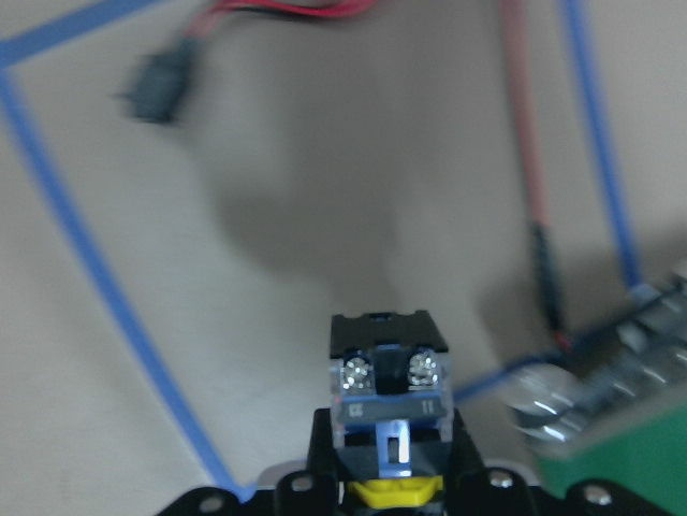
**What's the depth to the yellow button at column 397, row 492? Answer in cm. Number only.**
12.1

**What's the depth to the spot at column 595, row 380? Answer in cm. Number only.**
20.3

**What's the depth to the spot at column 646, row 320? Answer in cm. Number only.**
21.9

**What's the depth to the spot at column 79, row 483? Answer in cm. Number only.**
25.3

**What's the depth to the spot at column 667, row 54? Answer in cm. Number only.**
23.9

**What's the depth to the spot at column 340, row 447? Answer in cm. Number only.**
12.3

